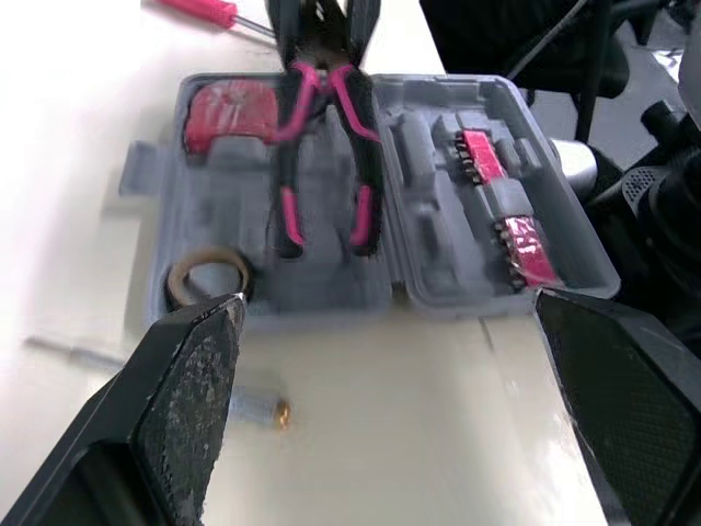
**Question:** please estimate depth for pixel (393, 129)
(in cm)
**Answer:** Depth: 28.8cm.

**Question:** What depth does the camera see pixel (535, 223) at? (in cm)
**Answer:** Depth: 25.4cm.

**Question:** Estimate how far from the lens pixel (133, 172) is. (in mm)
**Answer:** Somewhere near 237mm.

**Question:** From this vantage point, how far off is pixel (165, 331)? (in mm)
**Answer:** The camera is 72mm from pixel (165, 331).

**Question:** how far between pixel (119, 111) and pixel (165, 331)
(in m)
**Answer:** It's about 0.278m.

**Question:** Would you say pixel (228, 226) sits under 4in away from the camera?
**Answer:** No

